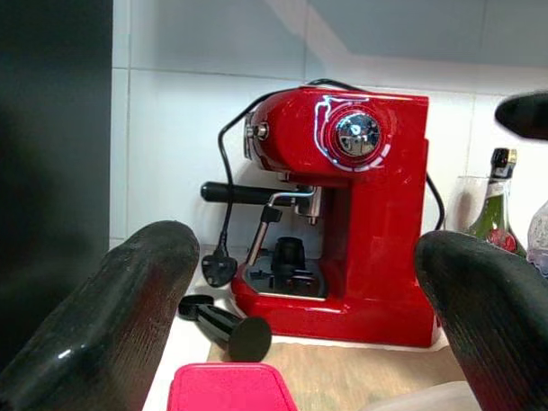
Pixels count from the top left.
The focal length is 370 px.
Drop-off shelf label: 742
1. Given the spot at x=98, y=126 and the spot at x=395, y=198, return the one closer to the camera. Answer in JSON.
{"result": "spot at x=395, y=198"}
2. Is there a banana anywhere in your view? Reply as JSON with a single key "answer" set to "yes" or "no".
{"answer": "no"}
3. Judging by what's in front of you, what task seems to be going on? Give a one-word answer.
Coffee-making
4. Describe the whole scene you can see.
A shiny red machine with a black handle and a round silver dial stands on a counter against a white tiled wall, with a black power cord and plug hanging at its side. A black scoop-like tool and a bright pinkish-red object lie in front of it, and a green bottle stands to the right. Dark gripper fingers reach in from the left and right edges.
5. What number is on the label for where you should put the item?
The label's number is 742.
